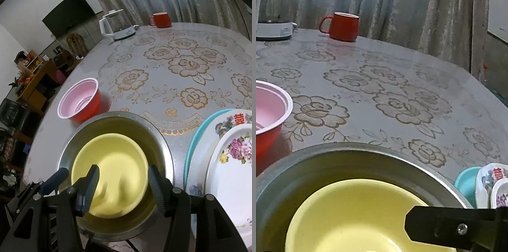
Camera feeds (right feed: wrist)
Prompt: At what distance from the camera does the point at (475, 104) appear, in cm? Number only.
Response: 61.4

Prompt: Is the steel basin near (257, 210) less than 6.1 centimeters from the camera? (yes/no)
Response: No.

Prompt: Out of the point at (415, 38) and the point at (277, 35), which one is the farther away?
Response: point at (415, 38)

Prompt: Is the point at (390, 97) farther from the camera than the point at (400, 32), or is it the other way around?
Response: point at (400, 32)

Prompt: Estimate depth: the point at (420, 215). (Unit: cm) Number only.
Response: 11.8

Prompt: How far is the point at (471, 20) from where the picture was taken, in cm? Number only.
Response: 173.2

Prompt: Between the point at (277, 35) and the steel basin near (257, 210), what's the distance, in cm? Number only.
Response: 59.3

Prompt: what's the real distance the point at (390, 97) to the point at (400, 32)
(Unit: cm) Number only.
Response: 165.2

